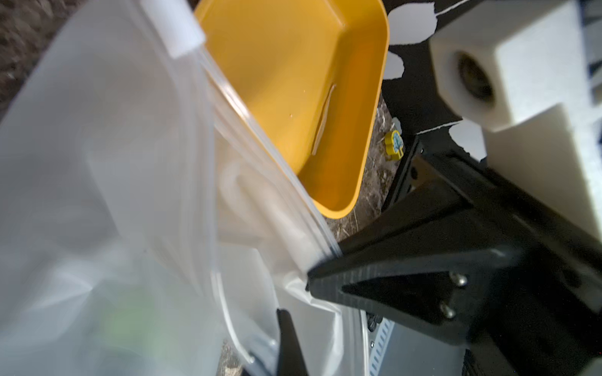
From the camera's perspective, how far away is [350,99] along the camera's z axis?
40.5cm

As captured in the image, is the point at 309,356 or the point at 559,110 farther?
the point at 309,356

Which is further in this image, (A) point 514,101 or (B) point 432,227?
(B) point 432,227

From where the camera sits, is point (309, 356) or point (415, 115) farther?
point (415, 115)

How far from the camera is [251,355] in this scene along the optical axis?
73 mm

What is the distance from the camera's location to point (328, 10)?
42.9cm

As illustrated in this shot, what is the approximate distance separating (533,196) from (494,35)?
0.072m

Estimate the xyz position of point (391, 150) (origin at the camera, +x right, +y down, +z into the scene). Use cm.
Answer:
(17.7, -7.2, 54.2)

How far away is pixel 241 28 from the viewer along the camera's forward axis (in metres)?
0.298

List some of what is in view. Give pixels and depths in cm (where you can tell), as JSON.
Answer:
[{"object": "white slider", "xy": [171, 18]}, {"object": "empty yellow bin", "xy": [289, 74], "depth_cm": 35.4}]

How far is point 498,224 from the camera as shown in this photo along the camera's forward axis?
0.336ft

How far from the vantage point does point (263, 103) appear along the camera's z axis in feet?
1.041

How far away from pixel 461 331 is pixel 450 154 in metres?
0.077

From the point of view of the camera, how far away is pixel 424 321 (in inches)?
4.45

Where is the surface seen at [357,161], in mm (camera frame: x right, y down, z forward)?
(71, -33, 346)

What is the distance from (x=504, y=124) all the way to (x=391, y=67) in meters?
0.574

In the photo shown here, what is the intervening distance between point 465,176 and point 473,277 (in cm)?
4.7

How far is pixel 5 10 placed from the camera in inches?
6.02
